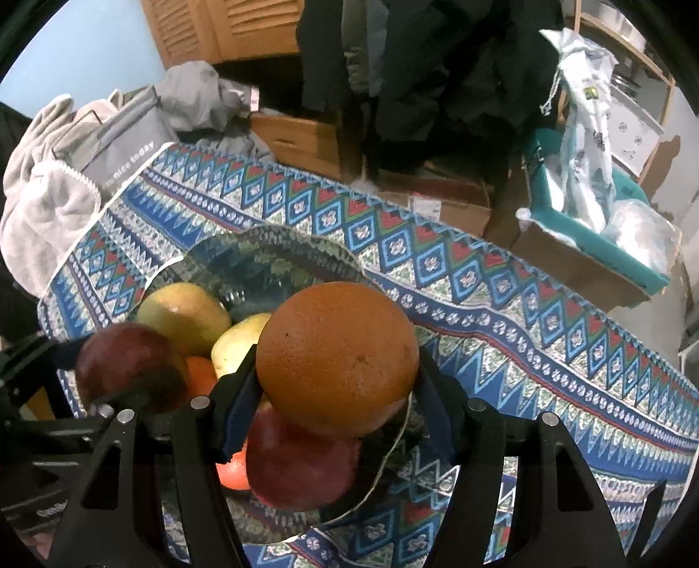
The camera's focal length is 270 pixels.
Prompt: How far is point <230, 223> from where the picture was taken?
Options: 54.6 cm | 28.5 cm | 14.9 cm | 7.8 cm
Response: 28.5 cm

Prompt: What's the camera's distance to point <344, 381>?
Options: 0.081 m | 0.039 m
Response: 0.081 m

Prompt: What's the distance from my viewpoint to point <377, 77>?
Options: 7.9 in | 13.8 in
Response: 13.8 in

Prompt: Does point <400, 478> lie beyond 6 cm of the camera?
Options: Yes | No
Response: Yes

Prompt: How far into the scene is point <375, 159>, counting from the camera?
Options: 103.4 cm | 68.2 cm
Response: 68.2 cm

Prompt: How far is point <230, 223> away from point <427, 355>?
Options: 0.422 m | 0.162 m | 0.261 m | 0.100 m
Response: 0.261 m

